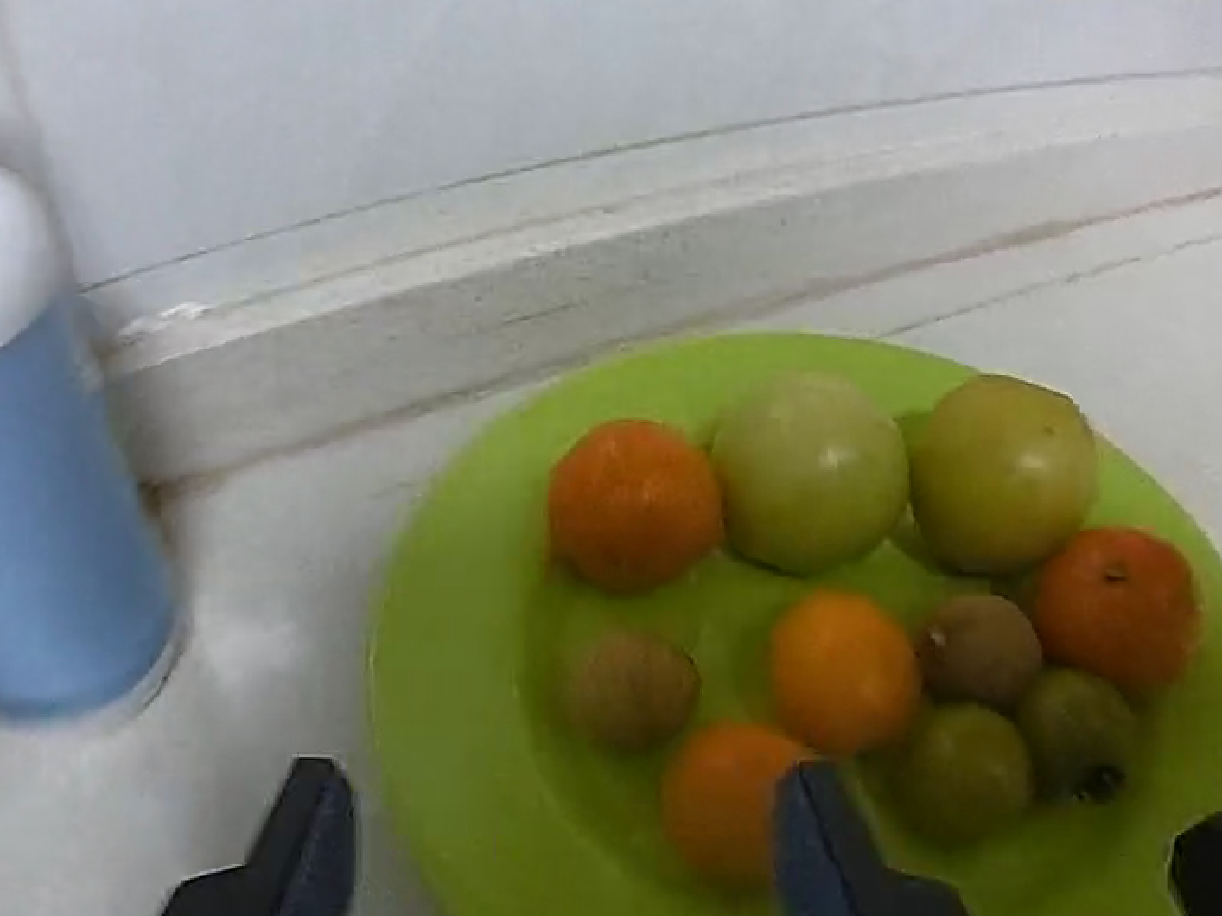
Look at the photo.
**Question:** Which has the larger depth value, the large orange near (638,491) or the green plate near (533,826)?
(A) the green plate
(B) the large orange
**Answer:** (B)

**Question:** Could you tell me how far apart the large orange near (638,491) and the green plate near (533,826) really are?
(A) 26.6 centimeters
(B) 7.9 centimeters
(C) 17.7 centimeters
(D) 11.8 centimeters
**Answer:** (B)

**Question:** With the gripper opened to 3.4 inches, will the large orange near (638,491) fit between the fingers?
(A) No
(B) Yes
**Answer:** (B)

